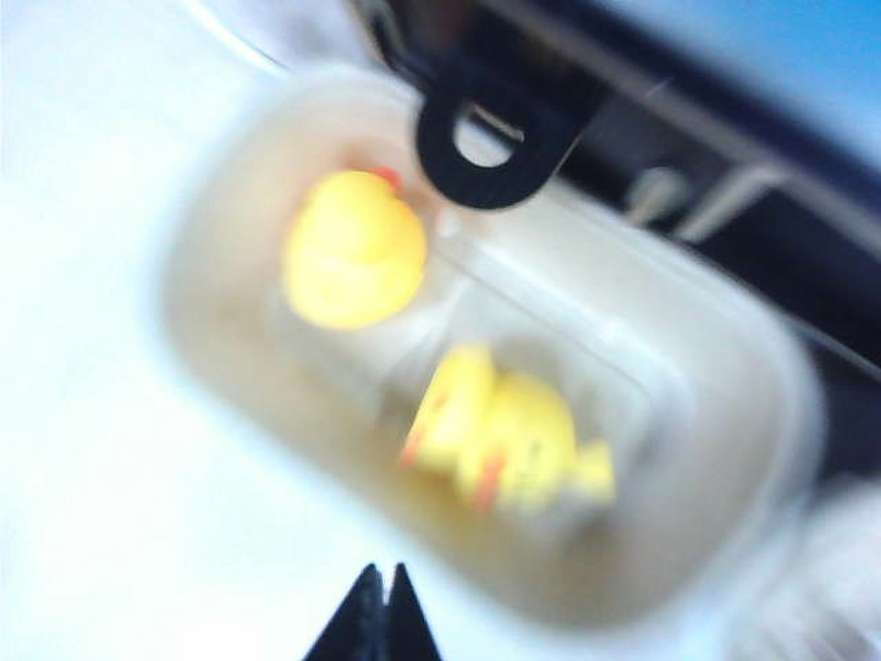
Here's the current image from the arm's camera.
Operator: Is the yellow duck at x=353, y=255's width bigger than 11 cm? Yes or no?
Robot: no
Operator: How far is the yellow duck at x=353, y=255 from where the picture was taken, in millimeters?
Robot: 190 mm
